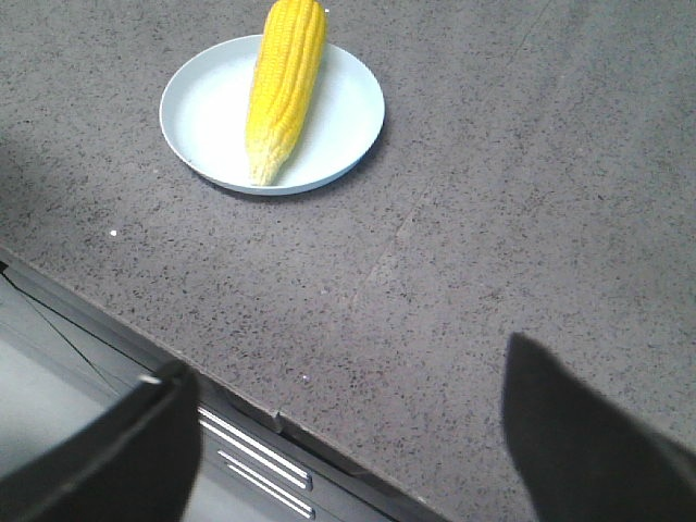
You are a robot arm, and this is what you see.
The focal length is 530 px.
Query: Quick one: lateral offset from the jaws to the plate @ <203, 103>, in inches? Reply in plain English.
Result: In the left-right direction, the plate @ <203, 103> is displaced from the claw by 4.9 in left.
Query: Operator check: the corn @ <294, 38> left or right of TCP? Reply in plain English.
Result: From the hand's current position, the corn @ <294, 38> is to the left.
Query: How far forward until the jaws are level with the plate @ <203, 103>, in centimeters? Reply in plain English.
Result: Only counting the approach direction, the plate @ <203, 103> is forward of the fingertip plane by 37.3 cm.
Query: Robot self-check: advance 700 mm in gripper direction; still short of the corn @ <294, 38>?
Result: No
